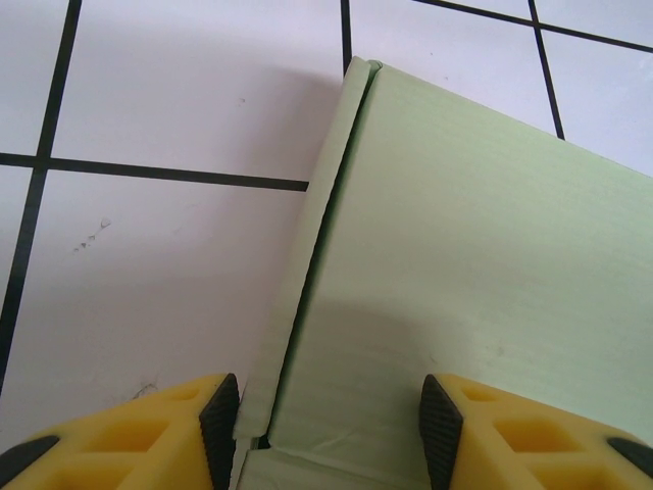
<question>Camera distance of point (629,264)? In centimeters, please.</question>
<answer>11.6 centimeters</answer>
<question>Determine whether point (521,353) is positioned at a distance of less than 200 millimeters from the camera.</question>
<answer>Yes</answer>
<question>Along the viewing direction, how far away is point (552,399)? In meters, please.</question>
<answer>0.101 meters</answer>
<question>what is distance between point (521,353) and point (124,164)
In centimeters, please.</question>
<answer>12.8 centimeters</answer>
